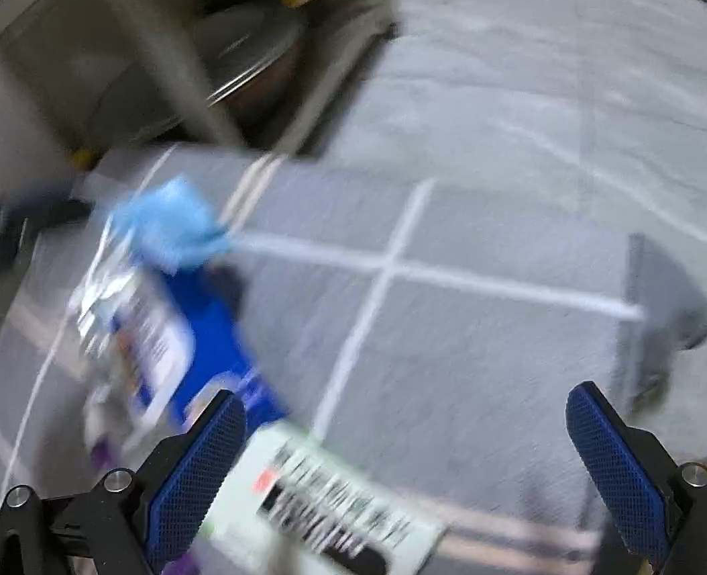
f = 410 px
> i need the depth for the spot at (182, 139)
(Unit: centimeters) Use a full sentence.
The photo places the spot at (182, 139) at a depth of 40.4 centimetres.
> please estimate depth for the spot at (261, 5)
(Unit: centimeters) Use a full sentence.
Looking through the camera, the spot at (261, 5) is about 50.2 centimetres away.
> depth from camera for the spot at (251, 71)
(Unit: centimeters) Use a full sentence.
Measured from the camera, the spot at (251, 71) is 40.4 centimetres away.
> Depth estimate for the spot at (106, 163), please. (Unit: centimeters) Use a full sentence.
Along the camera's viewing axis, the spot at (106, 163) is 38.6 centimetres out.
